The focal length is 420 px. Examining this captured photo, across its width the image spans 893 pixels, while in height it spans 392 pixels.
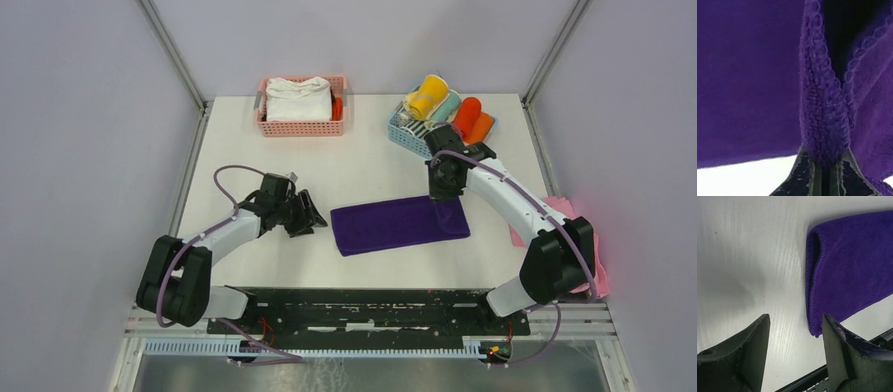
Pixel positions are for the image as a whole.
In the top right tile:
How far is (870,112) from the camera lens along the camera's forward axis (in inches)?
10.50

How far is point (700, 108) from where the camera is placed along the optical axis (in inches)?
10.61

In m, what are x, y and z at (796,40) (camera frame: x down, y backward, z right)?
(-0.034, -0.252, 0.001)

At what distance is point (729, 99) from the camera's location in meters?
0.267

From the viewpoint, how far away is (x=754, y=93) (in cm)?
26.6

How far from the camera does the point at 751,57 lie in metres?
0.255

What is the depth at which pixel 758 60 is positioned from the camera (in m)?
0.256

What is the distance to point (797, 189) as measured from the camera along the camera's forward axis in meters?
0.099

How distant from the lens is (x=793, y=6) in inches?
9.55

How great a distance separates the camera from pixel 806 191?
9.7cm
